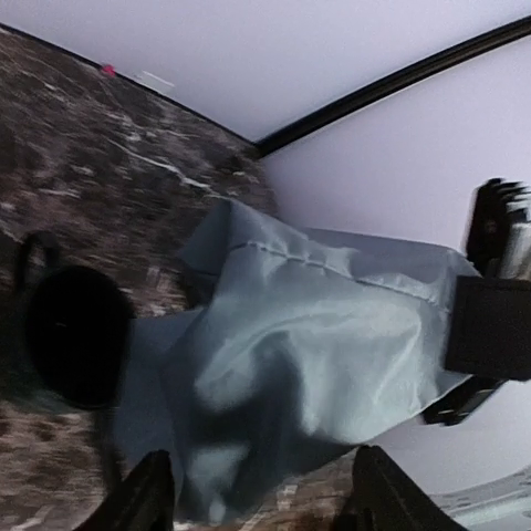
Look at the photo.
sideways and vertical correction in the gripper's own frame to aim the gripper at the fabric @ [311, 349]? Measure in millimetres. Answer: Right 13 mm, up 23 mm.
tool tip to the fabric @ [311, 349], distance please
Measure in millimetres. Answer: 36 mm.
